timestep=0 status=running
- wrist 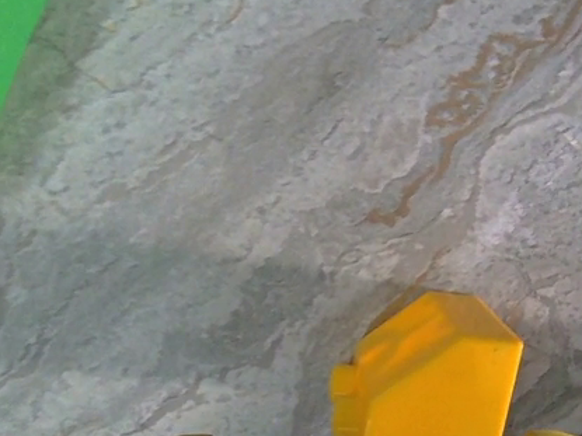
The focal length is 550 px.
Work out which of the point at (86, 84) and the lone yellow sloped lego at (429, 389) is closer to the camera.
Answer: Going with the lone yellow sloped lego at (429, 389).
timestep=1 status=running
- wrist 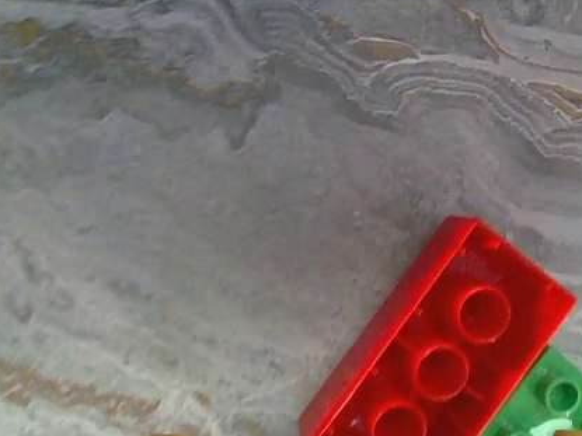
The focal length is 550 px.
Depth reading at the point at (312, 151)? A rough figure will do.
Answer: It's about 14 cm away.
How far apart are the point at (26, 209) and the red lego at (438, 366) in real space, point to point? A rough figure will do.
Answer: ~10 cm
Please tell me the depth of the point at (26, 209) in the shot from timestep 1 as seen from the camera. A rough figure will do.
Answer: 13 cm or so.
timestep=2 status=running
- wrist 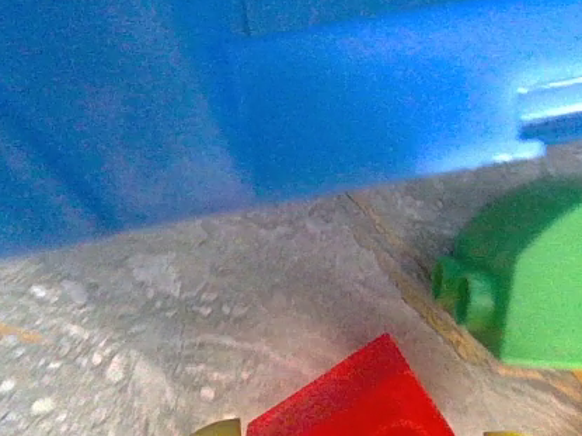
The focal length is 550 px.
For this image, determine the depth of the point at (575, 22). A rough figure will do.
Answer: Its depth is about 5 cm.
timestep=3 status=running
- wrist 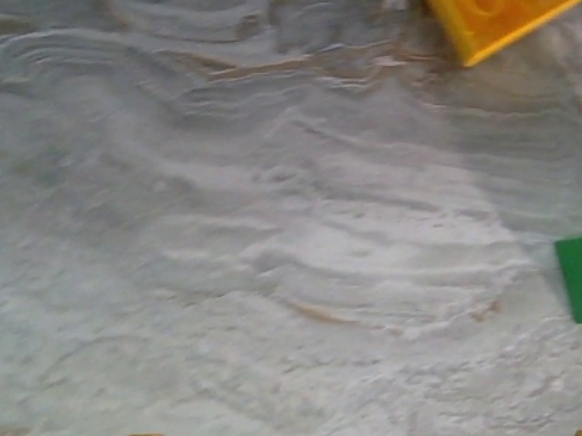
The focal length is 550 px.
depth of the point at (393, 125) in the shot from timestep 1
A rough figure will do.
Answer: Its depth is about 14 cm.
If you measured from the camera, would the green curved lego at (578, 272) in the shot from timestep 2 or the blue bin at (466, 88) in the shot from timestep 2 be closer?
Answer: The blue bin.
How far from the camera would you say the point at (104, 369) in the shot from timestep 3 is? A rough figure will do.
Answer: 15 cm from the camera.
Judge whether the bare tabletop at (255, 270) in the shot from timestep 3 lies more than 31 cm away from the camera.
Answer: no
